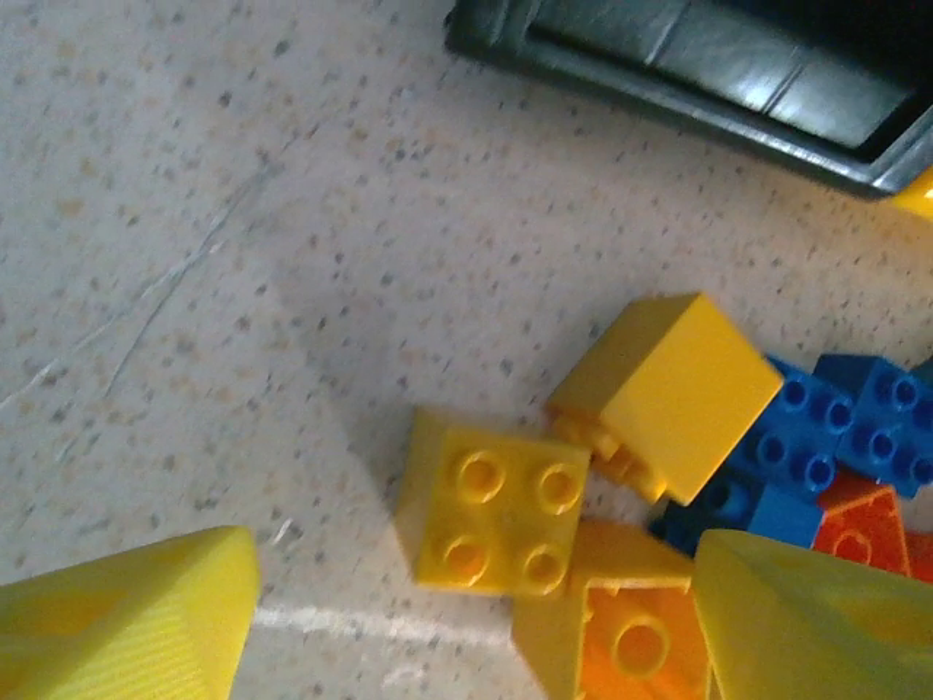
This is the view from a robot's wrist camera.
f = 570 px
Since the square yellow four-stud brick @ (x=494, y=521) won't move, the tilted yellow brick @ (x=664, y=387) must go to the left in the image to meet it.
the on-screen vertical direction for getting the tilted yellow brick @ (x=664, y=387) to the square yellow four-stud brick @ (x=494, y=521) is down
